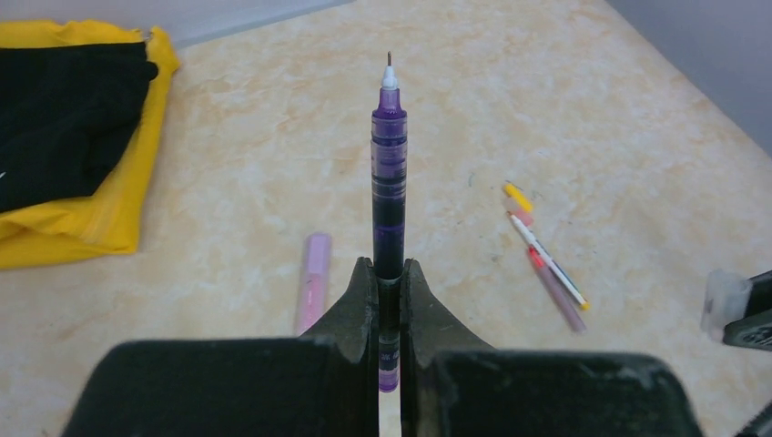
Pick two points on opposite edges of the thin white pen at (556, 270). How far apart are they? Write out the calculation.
Actual size ≈ 13.3 cm
Endpoints: (508, 211), (587, 307)
Size in the image = √((587 − 508)² + (307 − 211)²) = 124 px
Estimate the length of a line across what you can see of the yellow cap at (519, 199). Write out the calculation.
Actual size ≈ 4.3 cm
Endpoints: (505, 185), (531, 210)
Size in the image = √((531 − 505)² + (210 − 185)²) = 36 px
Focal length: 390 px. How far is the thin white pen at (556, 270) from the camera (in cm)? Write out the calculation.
Depth = focal length × actual size ÷ size in the image = 390 × 13.3 ÷ 124 = 41.8 cm
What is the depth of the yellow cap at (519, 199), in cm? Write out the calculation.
Depth = focal length × actual size ÷ size in the image = 390 × 4.3 ÷ 36 = 46.6 cm
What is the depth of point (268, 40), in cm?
54.0
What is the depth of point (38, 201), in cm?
32.3
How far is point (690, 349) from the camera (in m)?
0.418
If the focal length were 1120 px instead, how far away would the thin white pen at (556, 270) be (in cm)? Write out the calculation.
Depth = focal length × actual size ÷ size in the image = 1120 × 13.3 ÷ 124 = 120.1 cm
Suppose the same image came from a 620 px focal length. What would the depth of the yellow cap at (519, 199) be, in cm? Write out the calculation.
Depth = focal length × actual size ÷ size in the image = 620 × 4.3 ÷ 36 = 74.1 cm
